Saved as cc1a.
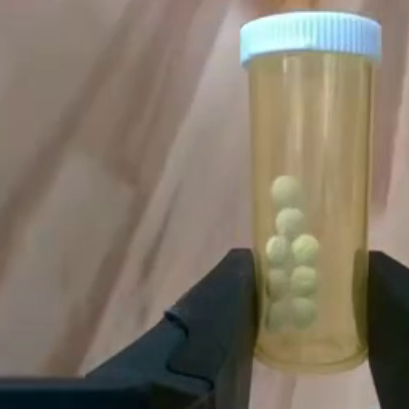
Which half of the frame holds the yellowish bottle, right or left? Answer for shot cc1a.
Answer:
right
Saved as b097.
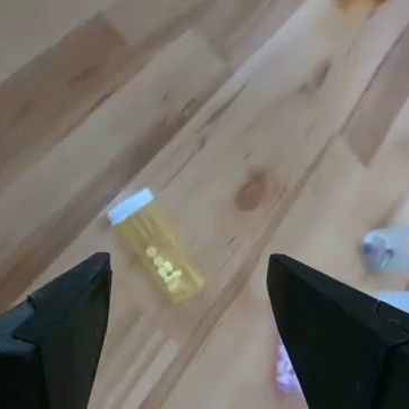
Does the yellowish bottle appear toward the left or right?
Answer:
left
